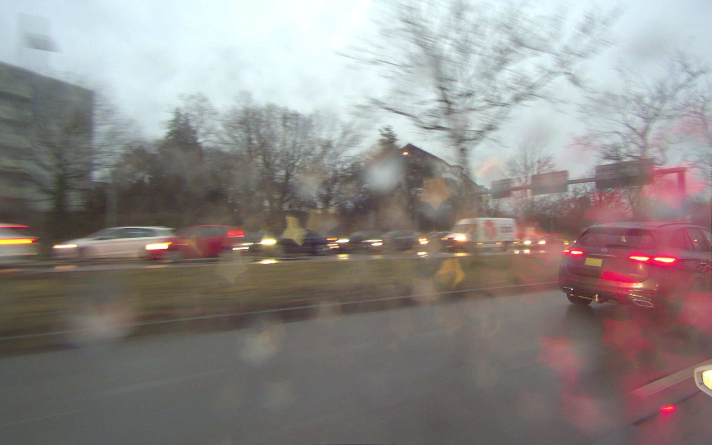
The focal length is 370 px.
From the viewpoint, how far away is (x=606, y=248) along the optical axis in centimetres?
546

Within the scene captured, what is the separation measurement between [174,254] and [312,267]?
7.10 meters

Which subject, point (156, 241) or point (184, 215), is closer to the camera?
point (156, 241)

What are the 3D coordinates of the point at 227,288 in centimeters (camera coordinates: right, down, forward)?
(-286, 132, 795)

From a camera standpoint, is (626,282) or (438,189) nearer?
(626,282)

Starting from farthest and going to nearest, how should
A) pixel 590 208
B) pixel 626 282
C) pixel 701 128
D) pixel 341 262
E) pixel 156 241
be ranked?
pixel 701 128 > pixel 156 241 > pixel 341 262 > pixel 590 208 > pixel 626 282

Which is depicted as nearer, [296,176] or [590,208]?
[590,208]

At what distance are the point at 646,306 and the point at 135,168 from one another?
37.3 m

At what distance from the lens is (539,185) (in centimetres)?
3715

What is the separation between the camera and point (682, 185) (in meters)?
26.6

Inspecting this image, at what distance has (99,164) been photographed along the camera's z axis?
30342 millimetres

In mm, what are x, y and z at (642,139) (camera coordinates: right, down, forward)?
(15281, -4446, 19632)

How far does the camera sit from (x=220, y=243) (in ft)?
52.5

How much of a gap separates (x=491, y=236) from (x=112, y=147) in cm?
3086

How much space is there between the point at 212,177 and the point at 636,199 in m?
31.3

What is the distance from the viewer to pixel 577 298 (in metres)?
5.70

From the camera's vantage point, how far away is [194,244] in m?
15.4

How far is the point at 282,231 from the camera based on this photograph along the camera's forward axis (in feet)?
118

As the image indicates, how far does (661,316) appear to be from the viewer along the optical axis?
5144 millimetres

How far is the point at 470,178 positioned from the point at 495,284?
742cm

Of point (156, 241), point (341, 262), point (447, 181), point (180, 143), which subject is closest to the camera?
point (341, 262)

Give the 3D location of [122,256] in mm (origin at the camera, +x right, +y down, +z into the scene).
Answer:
(-11053, 1389, 17053)

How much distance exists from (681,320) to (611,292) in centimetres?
144
